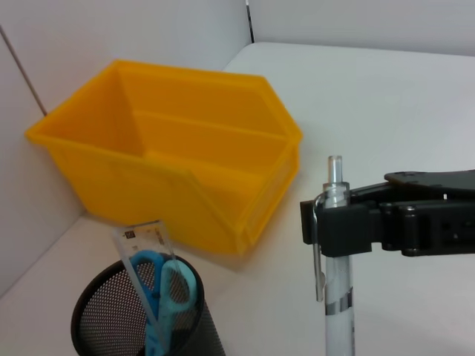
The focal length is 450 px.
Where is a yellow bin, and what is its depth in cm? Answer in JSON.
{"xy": [190, 148], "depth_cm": 51.8}
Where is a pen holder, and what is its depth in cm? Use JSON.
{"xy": [107, 322], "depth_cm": 31.0}
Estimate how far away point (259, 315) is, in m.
0.375
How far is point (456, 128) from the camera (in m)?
0.502
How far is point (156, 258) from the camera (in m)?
0.275
